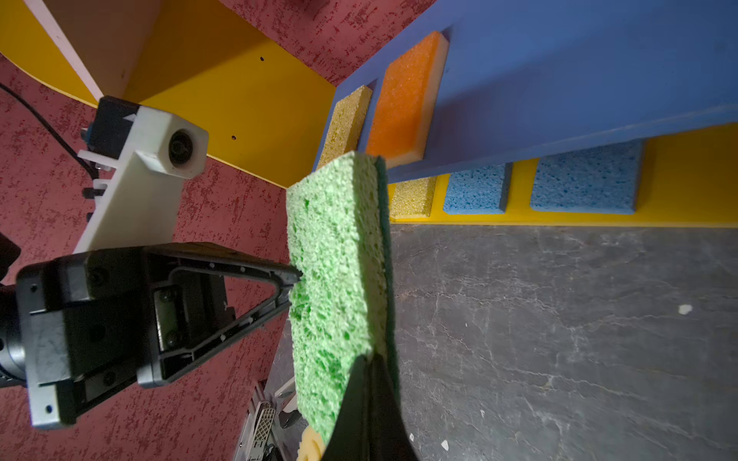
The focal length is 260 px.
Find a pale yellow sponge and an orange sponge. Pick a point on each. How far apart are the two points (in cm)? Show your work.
Pale yellow sponge: pixel (349, 112), depth ≈ 35.2 cm
Orange sponge: pixel (403, 114), depth ≈ 23.8 cm
Difference in the image plane ≈ 7.3 cm
Depth difference = 35.2 − 23.8 = 11.4 cm
Straight-line distance = √(difference in the image plane² + depth difference²) = √(7.3² + 11.4²) = 13.5 cm
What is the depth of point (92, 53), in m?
0.221
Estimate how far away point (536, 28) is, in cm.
17.0
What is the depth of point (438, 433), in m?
0.293
